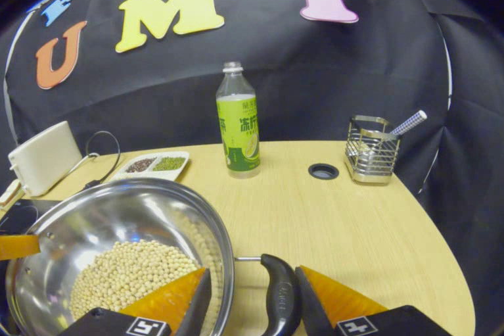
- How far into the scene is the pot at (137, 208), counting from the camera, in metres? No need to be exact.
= 0.23
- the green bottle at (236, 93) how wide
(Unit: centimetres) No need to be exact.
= 6
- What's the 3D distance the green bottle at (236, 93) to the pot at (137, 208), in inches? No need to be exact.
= 9
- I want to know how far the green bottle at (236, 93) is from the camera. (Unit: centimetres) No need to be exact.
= 28
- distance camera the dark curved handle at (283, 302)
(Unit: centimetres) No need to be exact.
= 11
